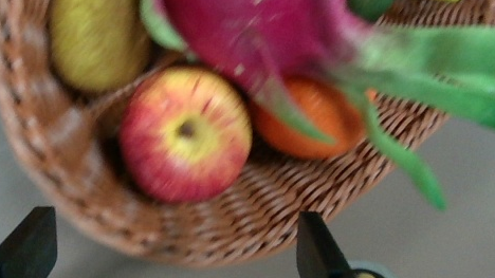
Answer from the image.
Should the camera pan right to bring the orange fruit at (325, 106) to the centre of the shot?
yes
Which side of the orange fruit at (325, 106), left or right from the camera's view, is nearer to the apple for a hand to reach in?
left
